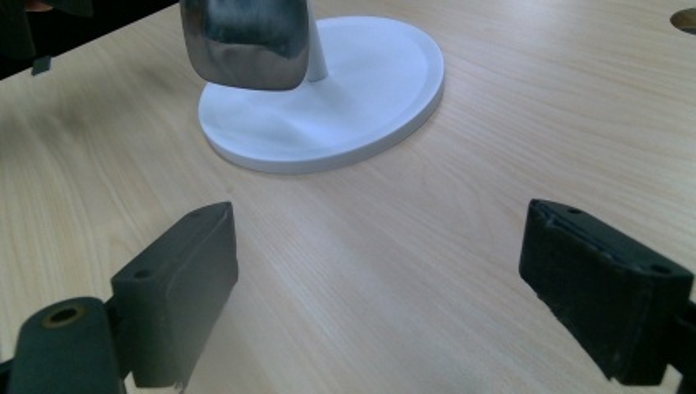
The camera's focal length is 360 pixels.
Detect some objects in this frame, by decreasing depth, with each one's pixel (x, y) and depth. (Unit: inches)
- white round stand: [384, 77]; 11.3 in
- shiny metal cup: [258, 45]; 8.4 in

